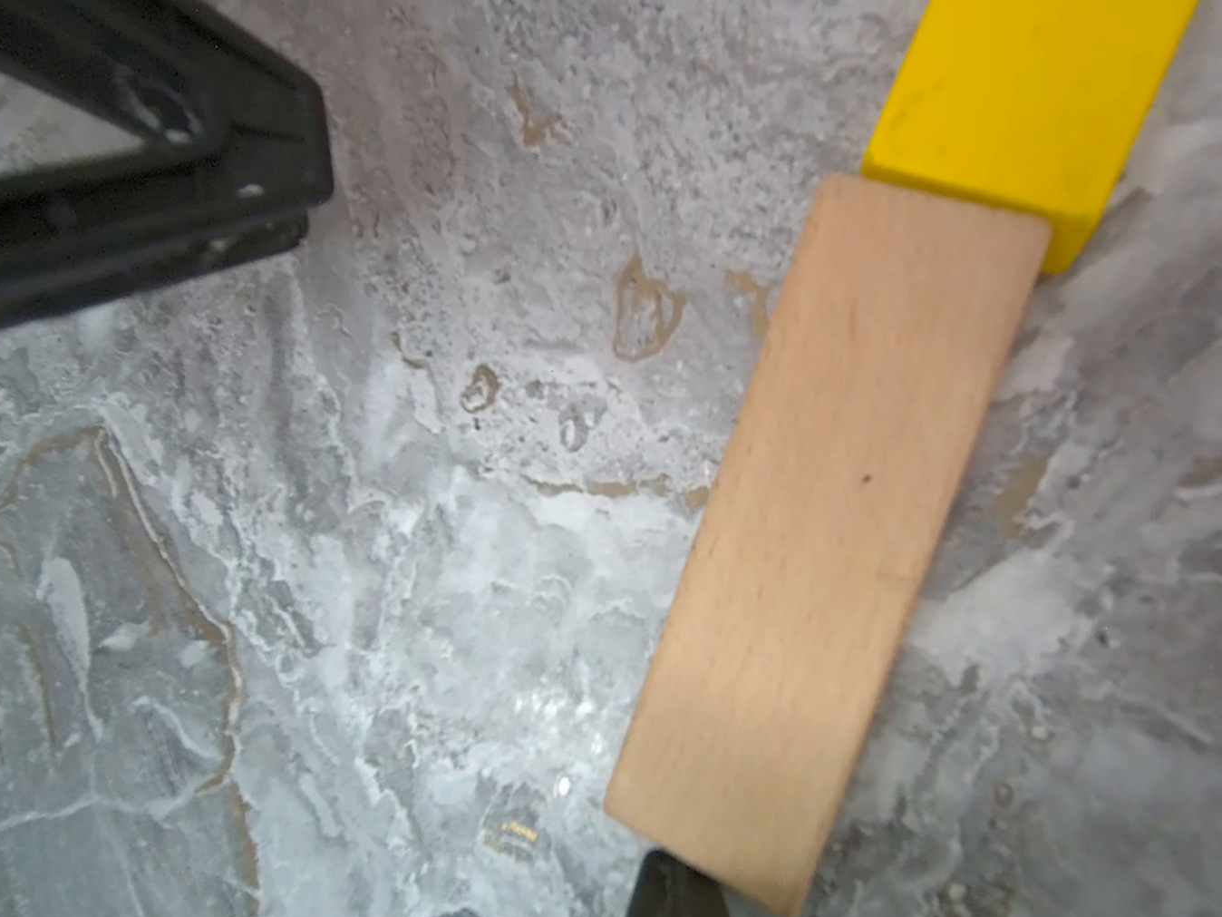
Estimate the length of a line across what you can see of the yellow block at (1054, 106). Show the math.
True size ≈ 2.9 cm
Edge pixels: (913, 43), (1133, 142)
Apparent size = sqrt((1133 - 913)^2 + (142 - 43)^2) = 241 px
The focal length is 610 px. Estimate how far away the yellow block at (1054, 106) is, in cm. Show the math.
Depth = focal length * true size / apparent size = 610 * 2.9 / 241 = 7.3 cm
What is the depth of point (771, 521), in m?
0.081
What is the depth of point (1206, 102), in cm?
8.2
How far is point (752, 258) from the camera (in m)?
0.099
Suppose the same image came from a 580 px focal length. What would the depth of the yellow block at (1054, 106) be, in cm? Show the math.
Depth = focal length * true size / apparent size = 580 * 2.9 / 241 = 7.0 cm
